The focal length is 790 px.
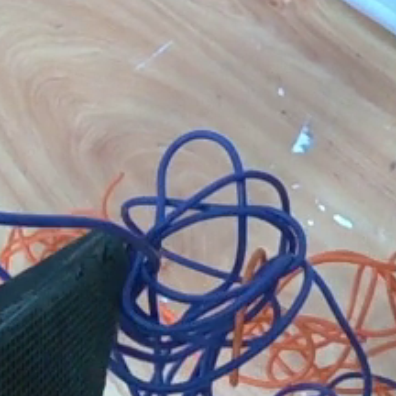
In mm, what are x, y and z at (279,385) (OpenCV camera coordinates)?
(31, 69, 295)

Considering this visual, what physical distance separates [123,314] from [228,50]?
23.9 cm

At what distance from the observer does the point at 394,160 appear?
316mm

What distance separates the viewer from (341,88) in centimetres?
33.9

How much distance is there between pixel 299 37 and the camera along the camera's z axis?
0.359m

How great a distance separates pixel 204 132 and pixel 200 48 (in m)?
0.048

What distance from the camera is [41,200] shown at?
0.376 meters

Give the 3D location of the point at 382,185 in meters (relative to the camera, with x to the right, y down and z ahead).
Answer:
(0.075, -0.005, 0.313)

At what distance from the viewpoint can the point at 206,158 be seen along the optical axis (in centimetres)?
35.1

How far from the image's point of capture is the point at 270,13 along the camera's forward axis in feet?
1.214

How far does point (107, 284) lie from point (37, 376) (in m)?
0.033

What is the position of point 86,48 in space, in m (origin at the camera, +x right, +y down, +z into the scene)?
(-0.054, -0.075, 0.405)

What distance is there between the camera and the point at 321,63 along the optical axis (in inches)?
13.71

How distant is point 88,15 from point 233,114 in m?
0.108

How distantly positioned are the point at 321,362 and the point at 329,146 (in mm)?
91

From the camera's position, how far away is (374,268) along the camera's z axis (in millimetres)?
301

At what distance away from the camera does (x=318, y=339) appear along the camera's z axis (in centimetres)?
29.5
